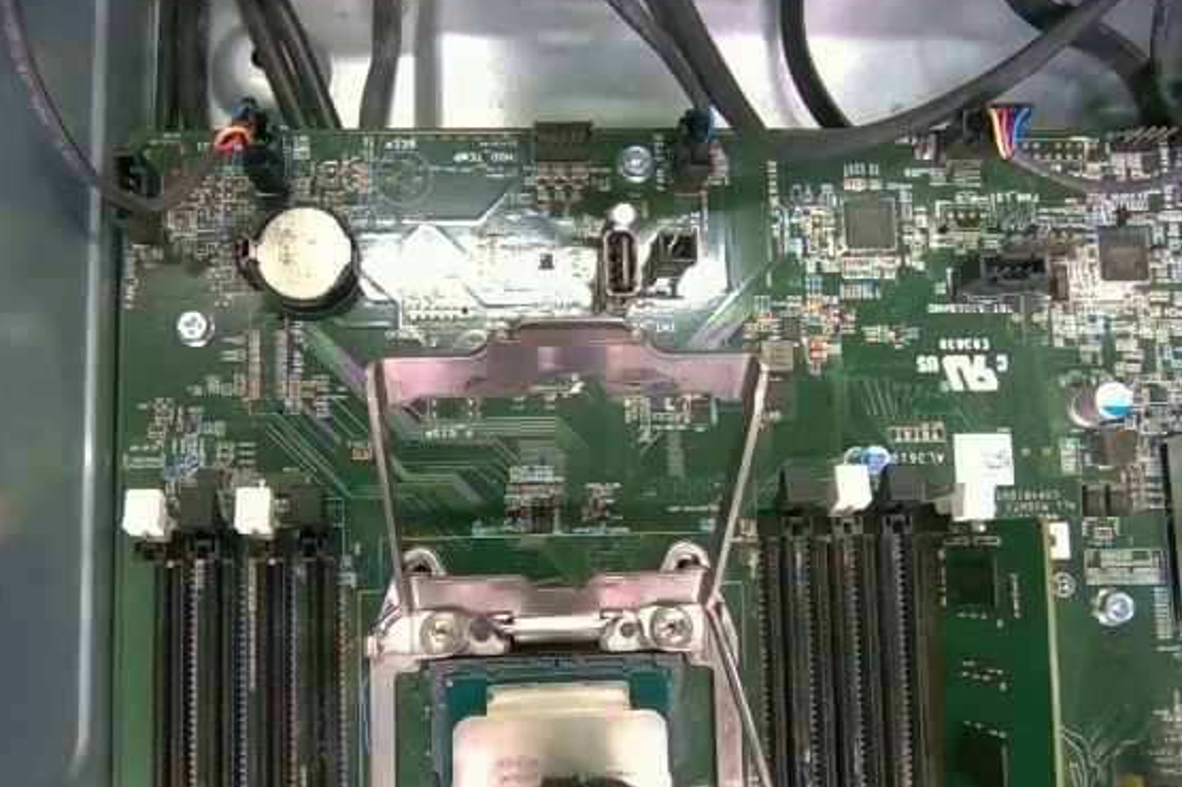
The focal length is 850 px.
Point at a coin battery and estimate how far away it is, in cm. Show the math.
Location: (298, 247)
Edges: (264, 219), (349, 305)
Size in the image = sqrt((349 - 264)**2 + (305 - 219)**2) = 121 px
Actual size ~ 2.4 cm
Distance from the camera = focal length * actual size / size in the image = 850 * 2.4 / 121 = 16.9 cm
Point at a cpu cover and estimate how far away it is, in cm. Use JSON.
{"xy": [560, 364], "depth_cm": 17.9}
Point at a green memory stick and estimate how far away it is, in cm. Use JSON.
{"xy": [983, 696], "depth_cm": 15.9}
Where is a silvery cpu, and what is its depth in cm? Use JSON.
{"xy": [507, 749], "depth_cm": 16.5}
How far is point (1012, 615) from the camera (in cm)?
15.2
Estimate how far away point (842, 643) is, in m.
0.174
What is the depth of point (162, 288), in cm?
17.8
